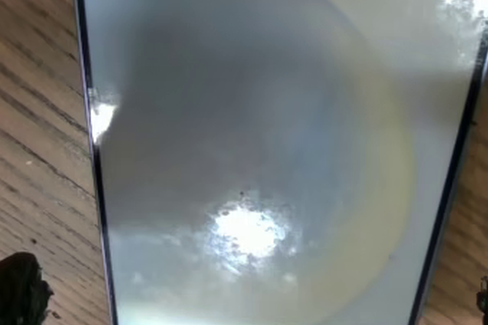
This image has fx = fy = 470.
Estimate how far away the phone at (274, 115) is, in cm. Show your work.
Actual size ≈ 7.7 cm
Edge pixels: (88, 115), (472, 115)
Size in the image = 472 - 88 = 384 px
Depth = focal length · actual size / size in the image = 470 · 7.7 / 384 = 9.4 cm
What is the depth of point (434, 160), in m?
0.093
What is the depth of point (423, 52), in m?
0.084
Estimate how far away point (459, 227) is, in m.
0.107
